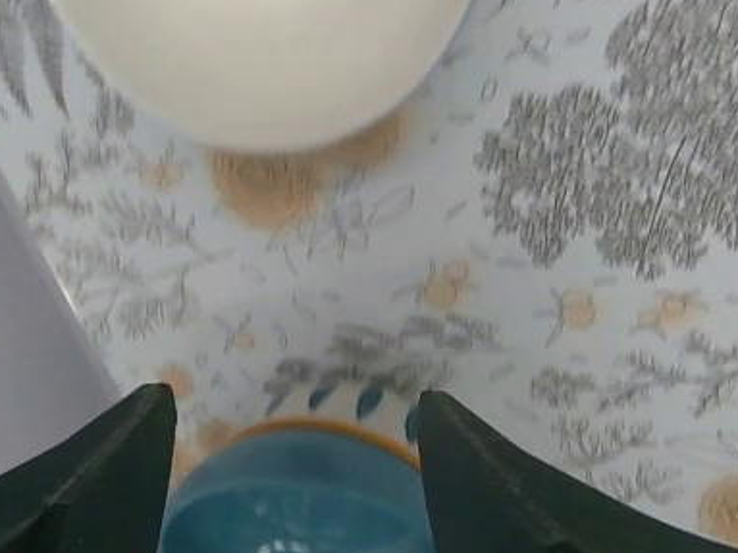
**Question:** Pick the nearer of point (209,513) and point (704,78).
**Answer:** point (704,78)

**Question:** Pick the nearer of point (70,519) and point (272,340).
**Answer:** point (70,519)

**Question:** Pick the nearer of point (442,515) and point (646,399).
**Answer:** point (442,515)

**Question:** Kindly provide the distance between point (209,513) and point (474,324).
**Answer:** 12.4 cm

